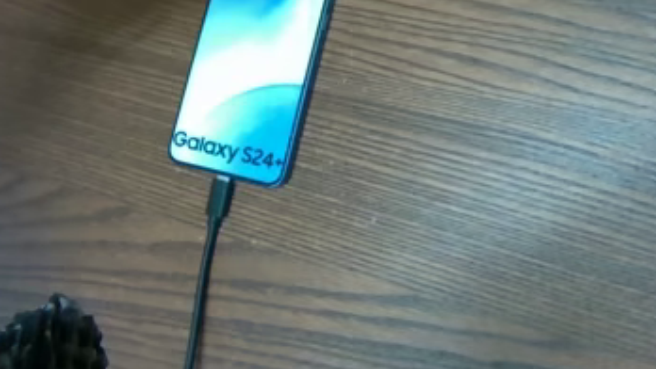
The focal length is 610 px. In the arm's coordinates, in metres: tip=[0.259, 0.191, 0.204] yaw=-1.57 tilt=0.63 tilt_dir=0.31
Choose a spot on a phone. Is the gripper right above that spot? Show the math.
Phone: at (238, 125)
Where the gripper would land: (504, 252)
Gap right in the picture ≈ -0.144 m
Gap up in the picture ≈ 0.066 m
Picture right, in the arm's axes = (cos(yaw), sin(yaw)) = (cos(-1.57), sin(-1.57)) = (0.001, -1.000)
Picture up, in the arm's axes = (-sin(yaw), cos(yaw)) = (1.000, 0.001)
Move = gap right × picture right + gap up × picture up = -0.144 × (0.001, -1.000) + 0.066 × (1.000, 0.001) = (0.066, 0.144) m
Goal = tip + move = (0.259, 0.191) + (0.066, 0.144) = (0.325, 0.335) m
Distance to move = √(0.066² + 0.144²) = 0.158 m
Lined up (within 0.02 m)? 0.158 ≥ 0.02, so no
